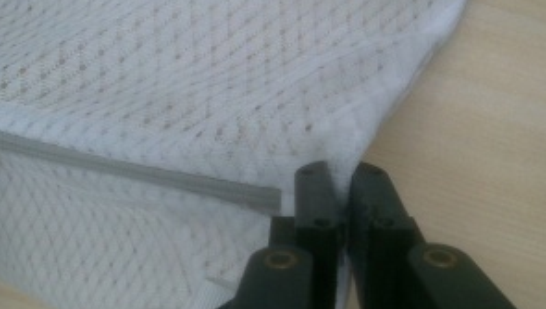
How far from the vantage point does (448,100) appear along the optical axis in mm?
155

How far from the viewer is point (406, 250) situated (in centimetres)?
7.2

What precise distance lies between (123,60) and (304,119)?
0.284 ft

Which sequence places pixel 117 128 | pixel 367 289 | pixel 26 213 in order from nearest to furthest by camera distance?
1. pixel 367 289
2. pixel 117 128
3. pixel 26 213

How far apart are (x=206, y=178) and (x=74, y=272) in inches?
3.26

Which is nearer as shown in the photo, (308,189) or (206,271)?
(308,189)

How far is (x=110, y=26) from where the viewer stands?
176 millimetres

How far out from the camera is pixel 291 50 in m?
0.157

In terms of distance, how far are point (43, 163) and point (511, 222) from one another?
0.618 ft

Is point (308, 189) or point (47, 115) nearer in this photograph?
point (308, 189)

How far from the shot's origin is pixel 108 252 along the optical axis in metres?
0.174

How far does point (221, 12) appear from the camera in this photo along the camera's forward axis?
0.166 m

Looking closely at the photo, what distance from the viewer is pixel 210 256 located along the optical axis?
0.532 feet

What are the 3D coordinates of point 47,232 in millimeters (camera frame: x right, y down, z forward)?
(-96, 34, 178)

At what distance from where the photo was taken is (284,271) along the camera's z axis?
0.220ft

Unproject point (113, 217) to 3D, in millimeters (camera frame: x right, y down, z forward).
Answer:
(-66, 27, 173)

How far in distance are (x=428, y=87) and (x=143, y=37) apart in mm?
118

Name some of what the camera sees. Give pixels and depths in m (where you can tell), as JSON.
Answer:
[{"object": "mesh hem", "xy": [330, 150]}, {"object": "bag", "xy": [326, 67], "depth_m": 0.146}]
